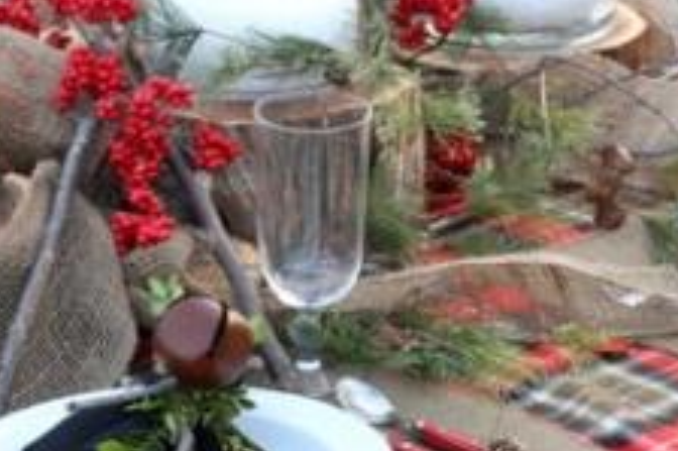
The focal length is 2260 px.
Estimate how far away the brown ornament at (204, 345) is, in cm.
141.3
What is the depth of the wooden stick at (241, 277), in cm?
166.3
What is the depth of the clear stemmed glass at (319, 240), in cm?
155.8
